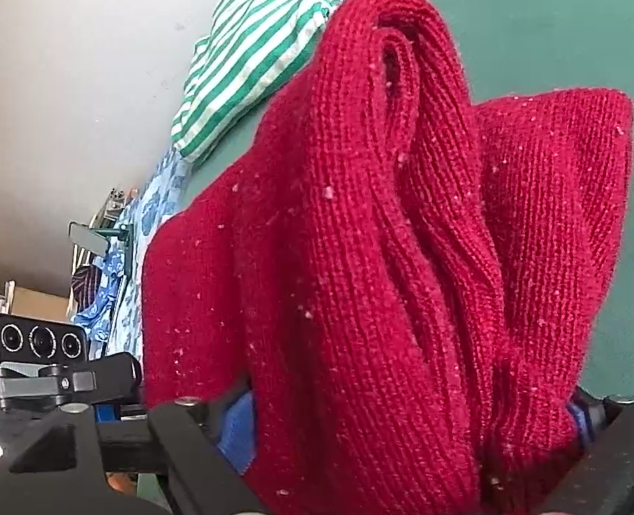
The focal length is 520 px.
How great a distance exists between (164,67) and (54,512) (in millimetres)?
790

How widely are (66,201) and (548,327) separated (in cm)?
133.0

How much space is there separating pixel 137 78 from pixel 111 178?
365mm

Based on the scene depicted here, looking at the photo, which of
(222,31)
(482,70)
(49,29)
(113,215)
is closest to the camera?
(482,70)

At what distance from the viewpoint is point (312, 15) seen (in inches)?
14.20

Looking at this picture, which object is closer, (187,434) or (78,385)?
(187,434)

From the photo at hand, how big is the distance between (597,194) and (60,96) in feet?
3.087

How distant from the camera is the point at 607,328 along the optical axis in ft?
0.449

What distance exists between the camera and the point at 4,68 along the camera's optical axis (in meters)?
0.756

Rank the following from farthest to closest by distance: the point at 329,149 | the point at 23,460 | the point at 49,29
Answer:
the point at 49,29, the point at 329,149, the point at 23,460

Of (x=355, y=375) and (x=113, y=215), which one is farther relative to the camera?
(x=113, y=215)

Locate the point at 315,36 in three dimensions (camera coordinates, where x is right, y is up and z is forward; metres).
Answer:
(-0.006, 0.165, 0.366)

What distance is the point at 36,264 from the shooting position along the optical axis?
164.8 cm

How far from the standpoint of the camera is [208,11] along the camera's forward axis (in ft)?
2.095

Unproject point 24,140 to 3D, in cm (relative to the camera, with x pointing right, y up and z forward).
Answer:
(-63.8, 23.9, 96.7)

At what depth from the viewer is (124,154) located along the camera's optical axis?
0.995m

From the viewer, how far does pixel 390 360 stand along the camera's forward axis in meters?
0.092

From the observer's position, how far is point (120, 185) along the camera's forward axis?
1.116 metres

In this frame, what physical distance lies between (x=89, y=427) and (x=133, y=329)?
68.3 cm

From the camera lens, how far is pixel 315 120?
0.310ft

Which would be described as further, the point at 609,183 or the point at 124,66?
the point at 124,66

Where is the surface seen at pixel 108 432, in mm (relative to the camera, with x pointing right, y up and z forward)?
(-39, -31, 85)

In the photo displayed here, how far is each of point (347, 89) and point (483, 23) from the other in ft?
0.572
